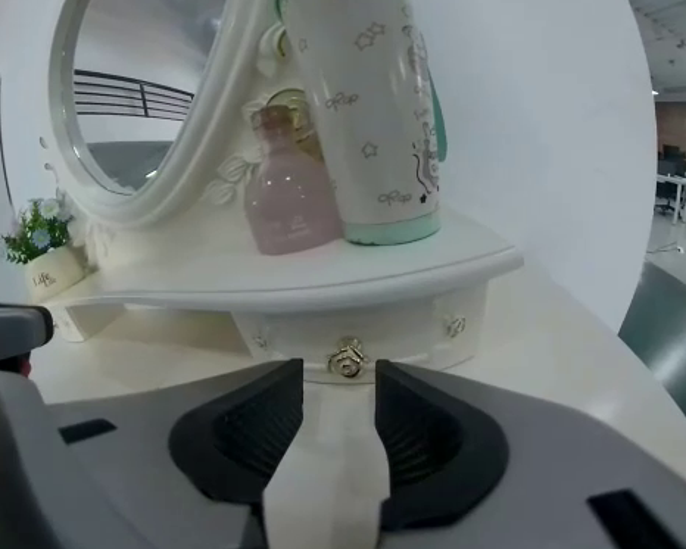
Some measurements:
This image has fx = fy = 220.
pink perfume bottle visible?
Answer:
Yes.
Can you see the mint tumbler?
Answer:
Yes.
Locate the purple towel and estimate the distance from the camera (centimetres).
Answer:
Purple towel not found.
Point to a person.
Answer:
Not in the image.
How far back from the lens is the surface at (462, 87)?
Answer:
14.9 cm.
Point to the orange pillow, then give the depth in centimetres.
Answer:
Not in view.
